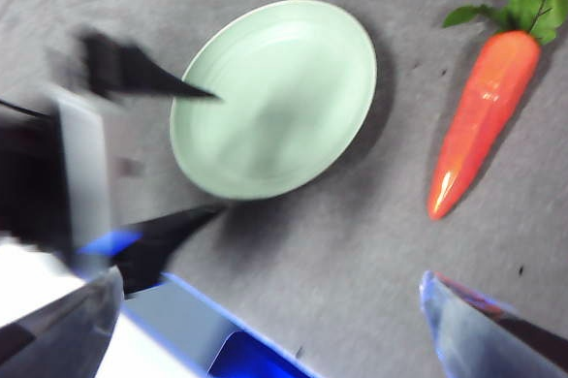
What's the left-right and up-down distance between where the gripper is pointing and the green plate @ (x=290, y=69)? Right 1.5 centimetres, then up 3.7 centimetres.
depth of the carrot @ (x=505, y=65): 30.1 centimetres.
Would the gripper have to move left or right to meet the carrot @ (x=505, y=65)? Right.
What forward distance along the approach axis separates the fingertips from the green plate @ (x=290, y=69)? 32.1 centimetres.
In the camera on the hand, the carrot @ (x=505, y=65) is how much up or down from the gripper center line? Up 4.9 centimetres.
